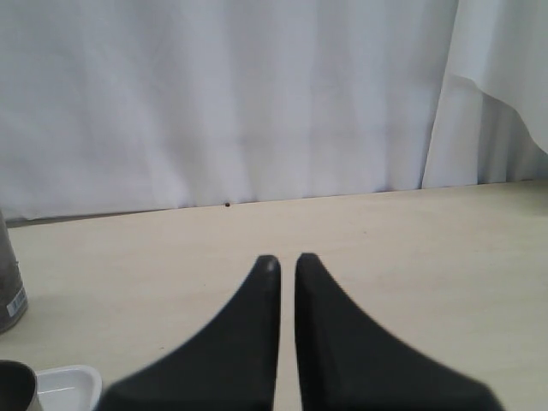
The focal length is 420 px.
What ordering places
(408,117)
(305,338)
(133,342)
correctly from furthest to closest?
(408,117)
(133,342)
(305,338)

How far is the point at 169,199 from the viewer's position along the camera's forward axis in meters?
0.73

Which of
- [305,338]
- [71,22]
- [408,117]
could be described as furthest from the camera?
[408,117]

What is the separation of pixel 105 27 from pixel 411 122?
0.49 meters

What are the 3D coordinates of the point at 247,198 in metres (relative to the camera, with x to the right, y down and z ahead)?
(-0.046, 0.014, 0.749)

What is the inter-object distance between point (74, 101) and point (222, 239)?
11.70 inches

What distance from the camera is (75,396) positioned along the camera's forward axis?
387 mm

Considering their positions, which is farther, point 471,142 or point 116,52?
point 471,142

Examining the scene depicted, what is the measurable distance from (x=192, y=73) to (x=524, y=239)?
55.7cm

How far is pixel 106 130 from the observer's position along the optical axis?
65.3 cm

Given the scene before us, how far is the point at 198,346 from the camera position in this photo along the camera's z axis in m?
0.07

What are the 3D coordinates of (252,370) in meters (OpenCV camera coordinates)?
(-0.003, 0.026, 0.060)

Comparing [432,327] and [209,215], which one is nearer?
[432,327]

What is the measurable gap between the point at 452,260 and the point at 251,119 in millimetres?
364

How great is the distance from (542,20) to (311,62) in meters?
0.34

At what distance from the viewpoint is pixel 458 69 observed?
674 millimetres

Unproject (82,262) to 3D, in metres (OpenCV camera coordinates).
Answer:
(-0.268, 0.101, 0.599)

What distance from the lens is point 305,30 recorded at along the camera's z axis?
2.024ft

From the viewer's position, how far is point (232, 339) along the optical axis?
7.2cm

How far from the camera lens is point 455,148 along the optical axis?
0.76 meters

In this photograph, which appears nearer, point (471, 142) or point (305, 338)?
point (305, 338)

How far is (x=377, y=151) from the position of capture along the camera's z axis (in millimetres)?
738

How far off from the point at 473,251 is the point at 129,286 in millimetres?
478
